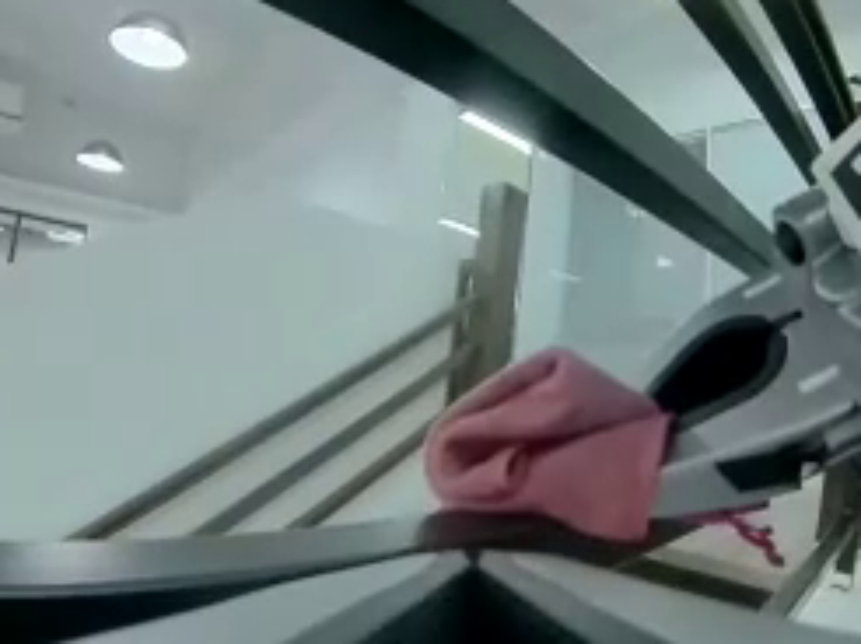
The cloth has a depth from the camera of 18.4 cm.
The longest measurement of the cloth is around 8.4 cm.
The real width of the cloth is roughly 6.0 cm.
